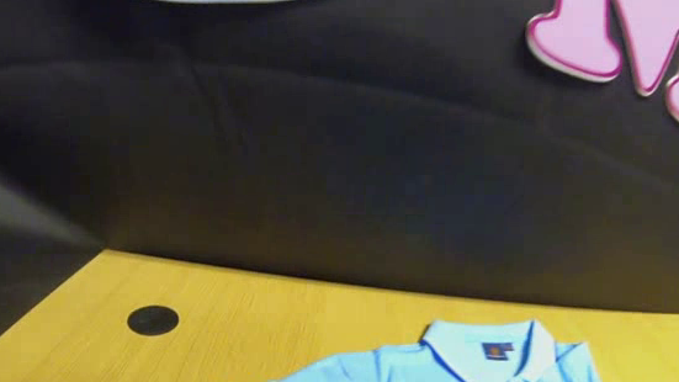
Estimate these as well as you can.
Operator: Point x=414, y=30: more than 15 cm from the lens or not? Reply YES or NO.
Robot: YES
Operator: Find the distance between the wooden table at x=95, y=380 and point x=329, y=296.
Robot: I get 26.0 cm.
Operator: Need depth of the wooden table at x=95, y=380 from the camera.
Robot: 23.2 cm or so.
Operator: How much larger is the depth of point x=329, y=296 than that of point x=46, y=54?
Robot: The gap is 15.1 cm.
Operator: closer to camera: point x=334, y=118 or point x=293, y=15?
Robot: Point x=293, y=15, I think.
